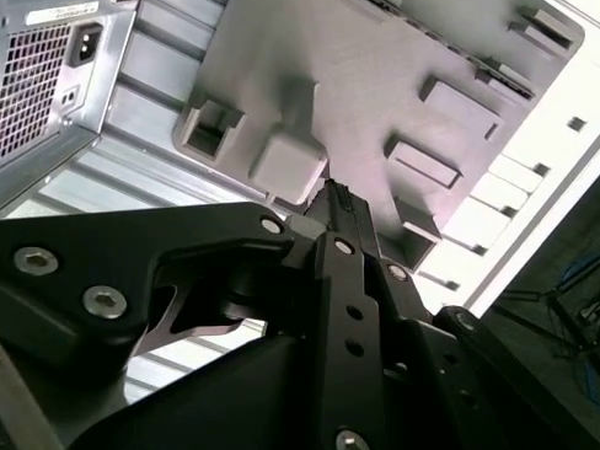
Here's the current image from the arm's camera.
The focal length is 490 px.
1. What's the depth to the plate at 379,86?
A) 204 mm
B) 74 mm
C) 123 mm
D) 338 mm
D
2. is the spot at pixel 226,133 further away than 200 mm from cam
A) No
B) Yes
B
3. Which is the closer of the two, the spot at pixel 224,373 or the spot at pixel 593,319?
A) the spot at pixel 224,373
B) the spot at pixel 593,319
A
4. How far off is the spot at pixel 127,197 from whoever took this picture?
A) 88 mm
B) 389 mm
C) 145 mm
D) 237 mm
B
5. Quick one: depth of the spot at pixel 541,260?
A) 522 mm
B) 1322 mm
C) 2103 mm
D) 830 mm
B
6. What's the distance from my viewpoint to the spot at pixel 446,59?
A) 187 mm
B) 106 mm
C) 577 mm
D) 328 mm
D
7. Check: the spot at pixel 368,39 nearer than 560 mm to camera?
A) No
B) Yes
B
